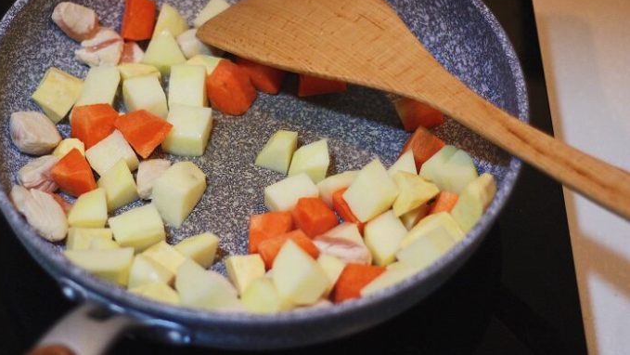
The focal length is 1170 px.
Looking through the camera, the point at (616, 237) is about 527mm away.
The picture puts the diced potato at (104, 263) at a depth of 463mm.
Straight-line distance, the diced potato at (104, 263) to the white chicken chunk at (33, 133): 83mm.
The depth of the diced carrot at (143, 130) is 528mm.
